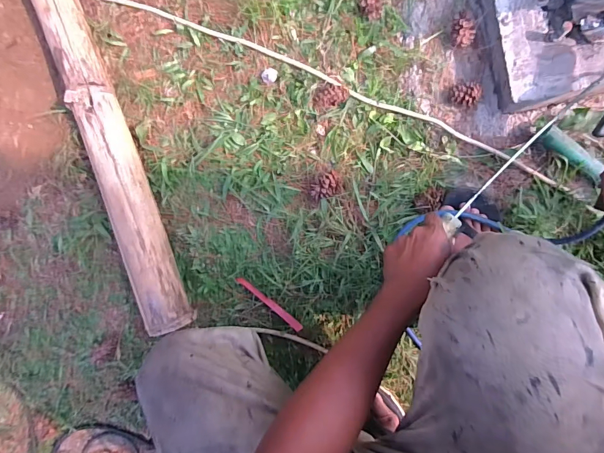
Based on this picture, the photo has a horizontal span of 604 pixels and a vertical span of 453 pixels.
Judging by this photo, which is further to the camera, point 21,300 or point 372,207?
point 21,300

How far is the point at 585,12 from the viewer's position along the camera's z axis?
559 mm

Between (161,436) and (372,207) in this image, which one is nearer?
(161,436)

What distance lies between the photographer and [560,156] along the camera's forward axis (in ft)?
2.044

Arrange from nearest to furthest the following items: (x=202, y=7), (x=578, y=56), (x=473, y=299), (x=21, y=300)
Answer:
(x=473, y=299) < (x=578, y=56) < (x=202, y=7) < (x=21, y=300)

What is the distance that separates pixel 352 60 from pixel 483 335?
60.2 centimetres

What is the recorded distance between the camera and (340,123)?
2.326 ft

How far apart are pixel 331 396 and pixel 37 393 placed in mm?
754

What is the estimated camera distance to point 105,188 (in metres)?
0.713

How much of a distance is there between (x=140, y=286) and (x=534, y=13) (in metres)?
0.833

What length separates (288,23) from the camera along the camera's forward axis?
72.0cm

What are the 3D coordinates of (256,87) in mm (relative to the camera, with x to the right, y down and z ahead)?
(-85, -267, 728)

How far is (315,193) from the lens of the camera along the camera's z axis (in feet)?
2.331

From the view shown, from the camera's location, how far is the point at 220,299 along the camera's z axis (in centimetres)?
75.4

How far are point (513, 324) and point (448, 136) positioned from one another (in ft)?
1.679

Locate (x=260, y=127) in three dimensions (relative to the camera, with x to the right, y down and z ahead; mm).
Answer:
(-78, -192, 737)

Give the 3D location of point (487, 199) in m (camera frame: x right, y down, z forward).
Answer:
(0.337, -0.049, 0.652)

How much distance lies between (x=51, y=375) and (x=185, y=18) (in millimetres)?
775

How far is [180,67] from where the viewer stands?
2.488 ft

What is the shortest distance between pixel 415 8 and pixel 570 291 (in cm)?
63.3

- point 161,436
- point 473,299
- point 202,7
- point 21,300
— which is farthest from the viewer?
point 21,300

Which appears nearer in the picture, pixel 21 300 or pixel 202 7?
pixel 202 7

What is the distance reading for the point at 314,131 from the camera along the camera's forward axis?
0.720 meters
